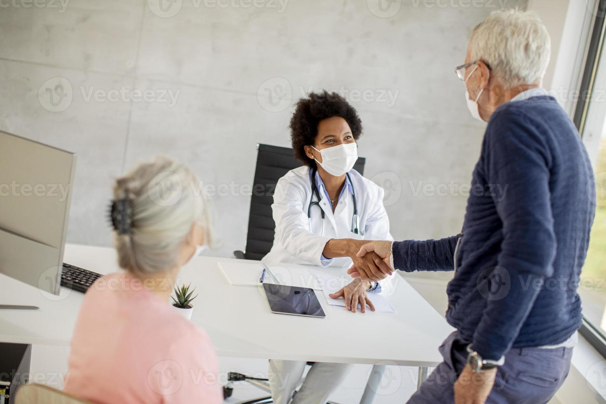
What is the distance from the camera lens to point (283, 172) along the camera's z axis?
9.00ft

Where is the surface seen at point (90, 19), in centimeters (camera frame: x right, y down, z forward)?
(-141, -121, 346)

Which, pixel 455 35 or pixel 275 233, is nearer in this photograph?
pixel 275 233

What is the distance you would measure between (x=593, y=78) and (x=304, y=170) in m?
1.84

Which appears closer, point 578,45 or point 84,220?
point 578,45

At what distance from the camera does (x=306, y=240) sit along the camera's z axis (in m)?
2.18

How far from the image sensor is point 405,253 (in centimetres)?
180

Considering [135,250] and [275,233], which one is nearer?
[135,250]

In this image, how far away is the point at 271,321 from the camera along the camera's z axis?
66.5 inches

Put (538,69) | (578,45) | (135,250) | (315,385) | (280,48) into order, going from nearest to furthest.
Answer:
(135,250), (538,69), (315,385), (578,45), (280,48)

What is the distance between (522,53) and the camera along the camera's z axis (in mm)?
1263

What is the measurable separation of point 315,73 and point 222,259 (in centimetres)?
191

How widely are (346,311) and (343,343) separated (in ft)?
0.86

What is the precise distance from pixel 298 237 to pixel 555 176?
1.22m

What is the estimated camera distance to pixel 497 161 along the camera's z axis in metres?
1.18

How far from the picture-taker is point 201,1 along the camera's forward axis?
3525 millimetres

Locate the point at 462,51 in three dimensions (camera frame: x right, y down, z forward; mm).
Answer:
(1165, -1099, 3811)

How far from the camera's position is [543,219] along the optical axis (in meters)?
1.11

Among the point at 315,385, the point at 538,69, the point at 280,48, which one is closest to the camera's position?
the point at 538,69

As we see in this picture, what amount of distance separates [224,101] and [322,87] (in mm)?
703

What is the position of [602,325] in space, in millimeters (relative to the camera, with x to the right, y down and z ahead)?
(1556, 641, 2711)

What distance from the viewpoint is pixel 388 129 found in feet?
12.7

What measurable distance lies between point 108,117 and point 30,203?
7.38 feet
